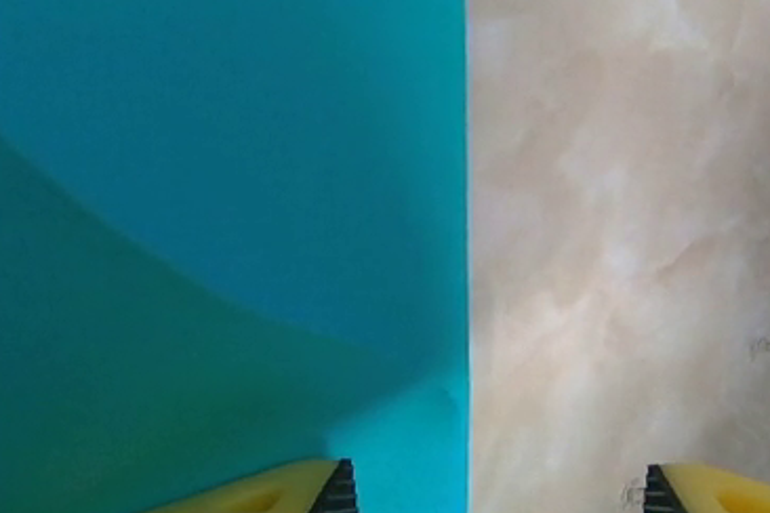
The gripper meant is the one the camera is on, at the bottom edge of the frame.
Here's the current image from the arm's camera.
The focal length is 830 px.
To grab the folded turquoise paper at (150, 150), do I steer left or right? left
